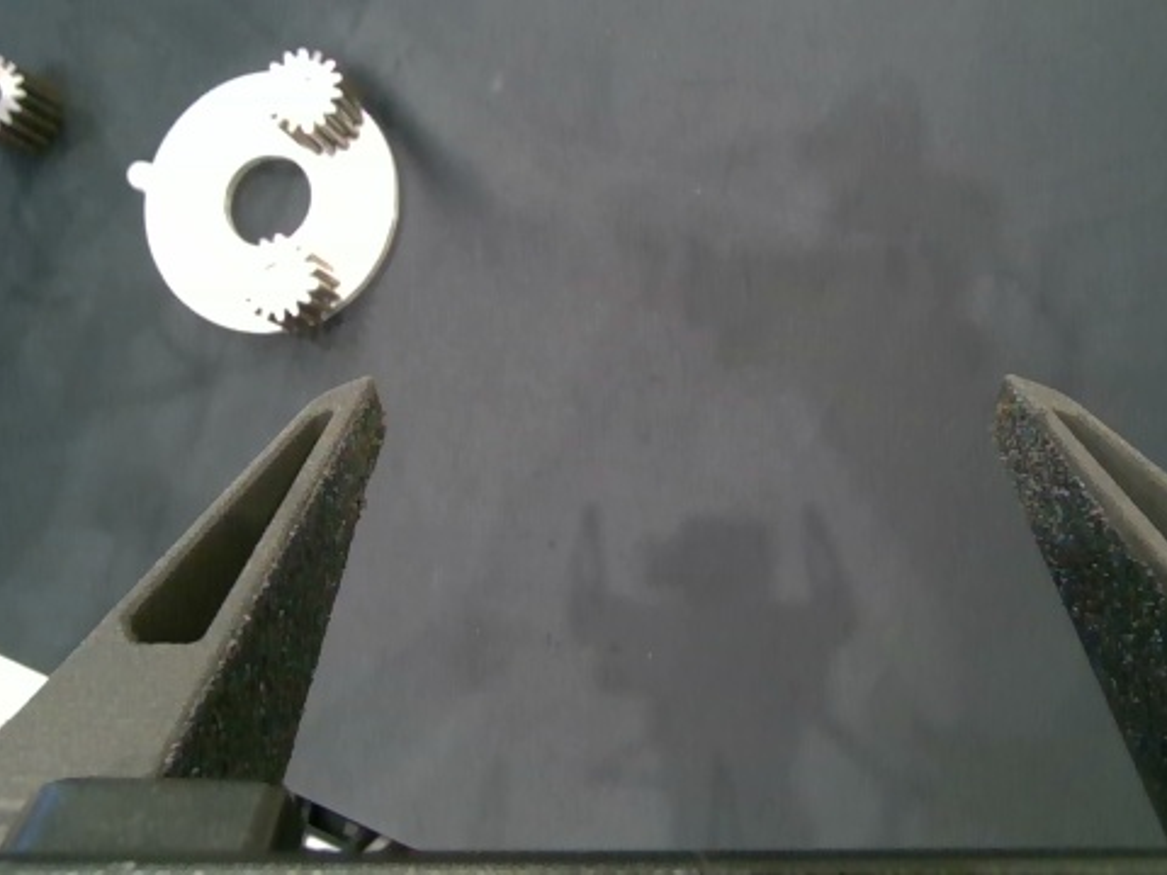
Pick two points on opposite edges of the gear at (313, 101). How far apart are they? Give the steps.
True span: about 3.8 cm
Edge pixels: (277, 123), (344, 83)
Apparent span = sqrt((344 - 277)^2 + (123 - 83)^2) = 78 px
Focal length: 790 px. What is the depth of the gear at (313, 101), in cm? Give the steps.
Depth = focal length * true span / apparent span = 790 * 3.8 / 78 = 38.5 cm
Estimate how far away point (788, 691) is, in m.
0.370
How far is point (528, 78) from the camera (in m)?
0.403
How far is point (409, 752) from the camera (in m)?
0.390
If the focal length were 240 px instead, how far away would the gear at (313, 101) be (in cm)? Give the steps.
Depth = focal length * true span / apparent span = 240 * 3.8 / 78 = 11.7 cm
